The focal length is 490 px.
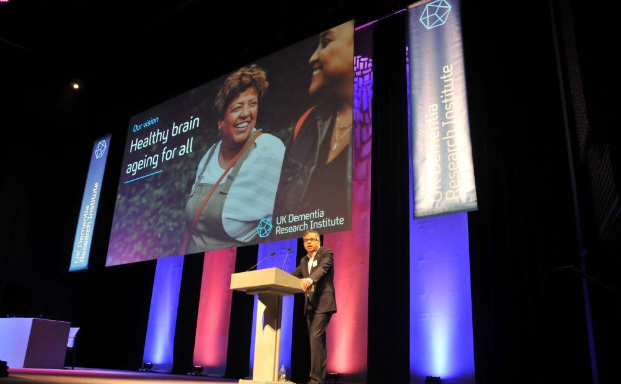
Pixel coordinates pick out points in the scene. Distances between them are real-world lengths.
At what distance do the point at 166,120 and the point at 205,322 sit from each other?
292cm

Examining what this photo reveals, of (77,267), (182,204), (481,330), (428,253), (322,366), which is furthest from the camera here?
(77,267)

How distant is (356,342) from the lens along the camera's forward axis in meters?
5.32

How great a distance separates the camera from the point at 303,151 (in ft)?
17.6

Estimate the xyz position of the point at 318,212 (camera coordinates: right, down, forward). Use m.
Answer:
(0.08, 0.21, 4.93)

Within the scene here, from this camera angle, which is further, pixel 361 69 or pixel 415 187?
pixel 361 69

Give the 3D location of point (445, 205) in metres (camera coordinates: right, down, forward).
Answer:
(1.23, 0.12, 4.50)

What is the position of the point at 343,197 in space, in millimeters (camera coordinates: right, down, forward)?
(328, 58, 4840)

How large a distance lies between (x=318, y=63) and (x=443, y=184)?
2151 millimetres

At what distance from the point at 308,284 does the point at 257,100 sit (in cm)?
335

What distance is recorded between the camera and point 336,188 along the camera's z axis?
493 cm

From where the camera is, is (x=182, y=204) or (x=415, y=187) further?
(x=182, y=204)

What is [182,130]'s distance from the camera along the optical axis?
264 inches

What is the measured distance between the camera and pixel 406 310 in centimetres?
474

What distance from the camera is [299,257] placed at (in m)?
5.73

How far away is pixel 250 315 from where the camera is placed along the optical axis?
609cm

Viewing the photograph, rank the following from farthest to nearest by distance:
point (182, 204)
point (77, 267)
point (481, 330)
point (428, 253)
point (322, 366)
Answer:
point (77, 267) > point (182, 204) > point (428, 253) > point (481, 330) > point (322, 366)

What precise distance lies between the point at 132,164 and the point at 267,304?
15.2 ft

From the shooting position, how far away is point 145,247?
6332 millimetres

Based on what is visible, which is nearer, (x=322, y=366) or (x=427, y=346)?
(x=322, y=366)

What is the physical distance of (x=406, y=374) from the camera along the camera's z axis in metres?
4.59

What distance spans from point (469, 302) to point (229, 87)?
394 cm

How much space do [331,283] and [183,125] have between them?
13.1 feet
